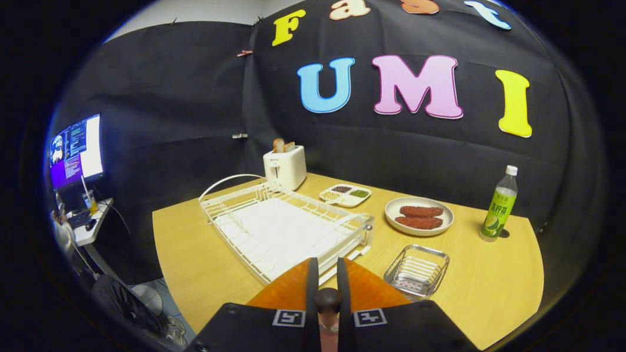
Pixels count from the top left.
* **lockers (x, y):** lockers not found
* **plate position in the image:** [420, 227]
